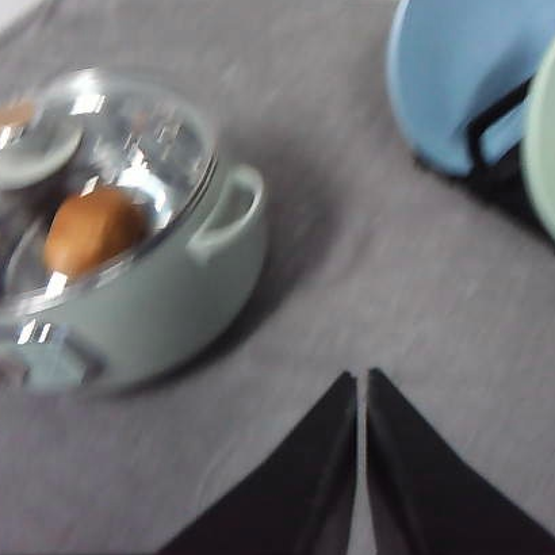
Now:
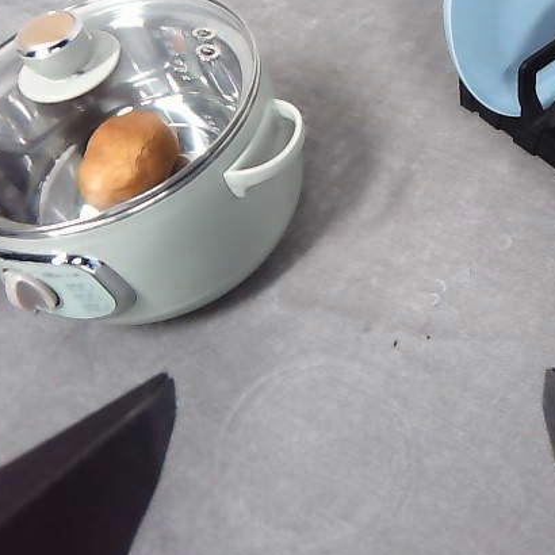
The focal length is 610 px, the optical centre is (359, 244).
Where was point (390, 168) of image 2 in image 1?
[353, 227]
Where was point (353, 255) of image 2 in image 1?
[321, 313]
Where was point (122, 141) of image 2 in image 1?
[86, 218]
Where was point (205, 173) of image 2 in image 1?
[169, 244]
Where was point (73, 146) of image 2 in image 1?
[38, 226]
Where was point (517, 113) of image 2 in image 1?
[468, 170]
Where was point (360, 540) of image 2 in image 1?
out of view
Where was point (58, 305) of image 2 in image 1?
[27, 377]
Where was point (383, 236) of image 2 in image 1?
[349, 292]
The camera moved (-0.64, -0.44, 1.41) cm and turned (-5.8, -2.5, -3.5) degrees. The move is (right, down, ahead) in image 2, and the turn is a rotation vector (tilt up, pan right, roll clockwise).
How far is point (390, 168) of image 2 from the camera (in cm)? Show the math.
Same point in image 1: (353, 227)
Lens distortion: small
With the camera's turn undone = (353, 227) rotated by (5.8, 2.5, 3.5) degrees = (383, 165)
Parallax in x = 383 - 390 = -7 px, too small to triangulate
Depth by eye ~ 53.6 cm
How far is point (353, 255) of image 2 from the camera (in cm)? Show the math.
Same point in image 1: (321, 313)
Lens distortion: small
With the camera's turn undone = (321, 313) rotated by (5.8, 2.5, 3.5) degrees = (346, 249)
Parallax in x = 346 - 353 = -7 px, too small to triangulate
Depth by eye ~ 48.9 cm
